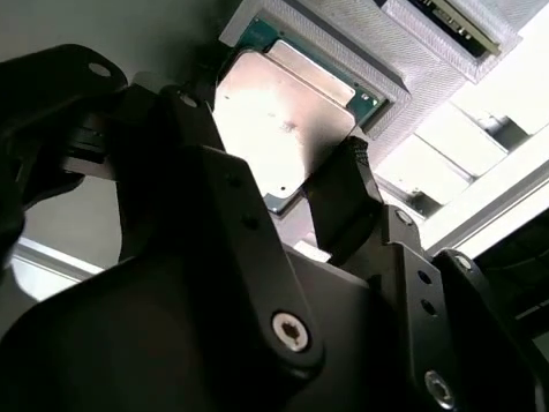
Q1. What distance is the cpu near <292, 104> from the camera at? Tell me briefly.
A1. Its depth is about 136 mm.

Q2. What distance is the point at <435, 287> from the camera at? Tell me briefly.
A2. Its depth is about 106 mm.

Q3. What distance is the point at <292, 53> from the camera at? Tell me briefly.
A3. Its depth is about 129 mm.

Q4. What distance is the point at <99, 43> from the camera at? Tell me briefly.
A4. Its depth is about 134 mm.

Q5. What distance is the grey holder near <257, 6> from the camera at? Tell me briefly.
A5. Its depth is about 120 mm.

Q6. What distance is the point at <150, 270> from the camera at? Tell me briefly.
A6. Its depth is about 75 mm.

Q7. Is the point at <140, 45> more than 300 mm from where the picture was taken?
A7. No.

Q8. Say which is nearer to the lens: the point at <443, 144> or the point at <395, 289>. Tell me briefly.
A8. Looks like the point at <395, 289>.

